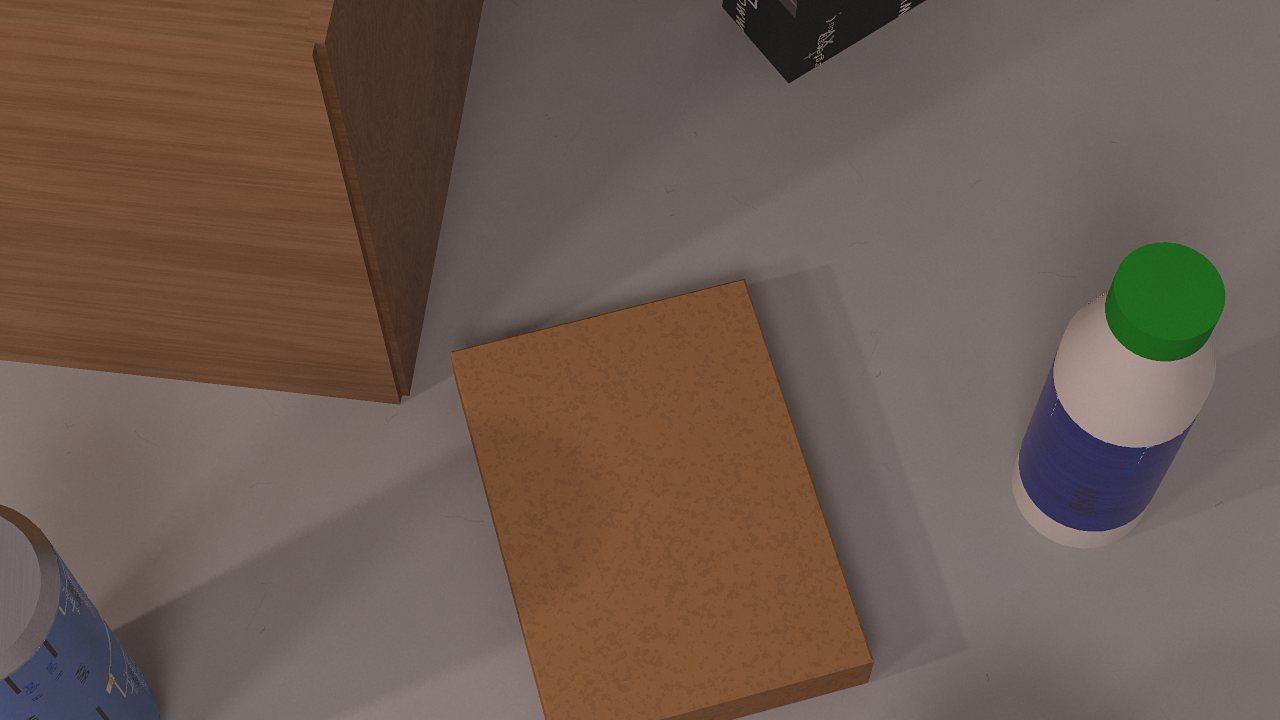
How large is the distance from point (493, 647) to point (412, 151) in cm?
15.8

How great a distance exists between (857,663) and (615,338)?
13.3 centimetres

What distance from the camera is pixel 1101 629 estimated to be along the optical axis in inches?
27.04

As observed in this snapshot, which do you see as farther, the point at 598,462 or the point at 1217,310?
the point at 598,462

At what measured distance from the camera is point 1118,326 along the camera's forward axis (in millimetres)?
589

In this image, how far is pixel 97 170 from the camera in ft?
1.978

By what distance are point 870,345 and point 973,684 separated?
0.122 meters

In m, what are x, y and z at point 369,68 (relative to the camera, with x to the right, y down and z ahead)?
(-0.074, -0.080, 0.596)

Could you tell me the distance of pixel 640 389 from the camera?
27.52 inches

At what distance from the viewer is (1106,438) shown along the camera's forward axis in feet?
2.048

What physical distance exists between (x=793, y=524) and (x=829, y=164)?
148 mm

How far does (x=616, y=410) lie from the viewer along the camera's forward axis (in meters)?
0.696

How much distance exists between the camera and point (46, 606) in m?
0.553

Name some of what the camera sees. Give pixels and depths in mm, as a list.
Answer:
- box (659, 515): 680 mm

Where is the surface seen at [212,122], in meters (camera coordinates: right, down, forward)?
(-0.113, -0.063, 0.571)

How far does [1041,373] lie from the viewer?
0.726 meters

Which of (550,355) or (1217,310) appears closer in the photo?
(1217,310)
